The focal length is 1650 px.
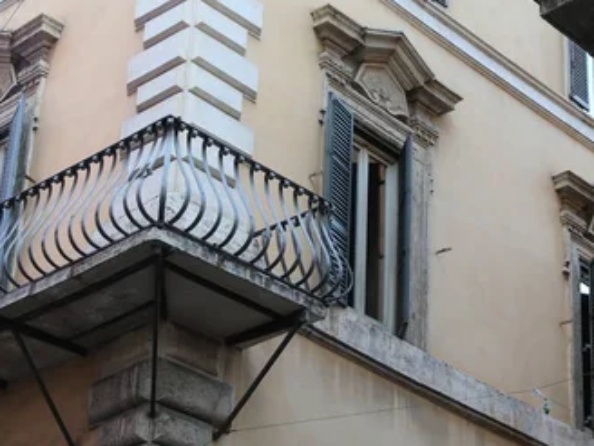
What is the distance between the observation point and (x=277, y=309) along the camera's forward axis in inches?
421

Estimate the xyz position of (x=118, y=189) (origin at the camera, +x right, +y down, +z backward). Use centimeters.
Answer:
(-117, -22, -1080)

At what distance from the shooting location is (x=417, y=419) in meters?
12.4

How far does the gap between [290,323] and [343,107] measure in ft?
8.31

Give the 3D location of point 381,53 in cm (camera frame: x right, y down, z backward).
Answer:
(68, -136, -1317)

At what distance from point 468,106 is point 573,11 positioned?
5344 mm

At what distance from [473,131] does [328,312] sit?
3.03 meters

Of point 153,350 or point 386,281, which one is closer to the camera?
point 153,350

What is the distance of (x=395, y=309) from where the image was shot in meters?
12.8

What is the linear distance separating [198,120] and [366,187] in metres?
2.08

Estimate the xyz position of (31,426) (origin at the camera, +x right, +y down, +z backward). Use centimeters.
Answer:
(-182, 140, -1141)

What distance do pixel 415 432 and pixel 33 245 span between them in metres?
3.16

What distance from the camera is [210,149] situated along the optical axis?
36.9 feet

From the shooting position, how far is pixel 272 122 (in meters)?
12.2

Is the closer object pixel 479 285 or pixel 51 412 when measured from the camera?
pixel 51 412

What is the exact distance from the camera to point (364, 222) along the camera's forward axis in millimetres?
12884

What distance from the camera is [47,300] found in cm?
1054

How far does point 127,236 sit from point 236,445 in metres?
1.79

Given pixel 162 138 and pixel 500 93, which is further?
pixel 500 93

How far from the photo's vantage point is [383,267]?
1290 centimetres

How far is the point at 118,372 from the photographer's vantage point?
1083 centimetres
